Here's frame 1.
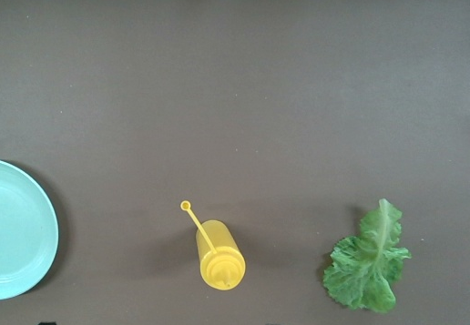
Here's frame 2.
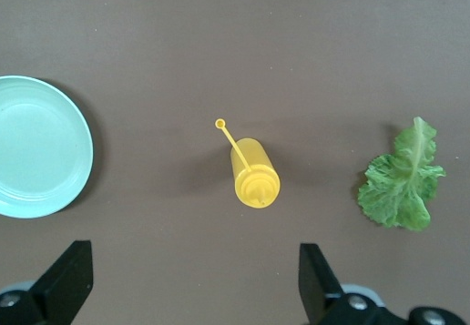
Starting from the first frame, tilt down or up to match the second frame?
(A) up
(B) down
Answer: B
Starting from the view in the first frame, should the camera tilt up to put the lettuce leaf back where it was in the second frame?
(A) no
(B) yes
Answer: A
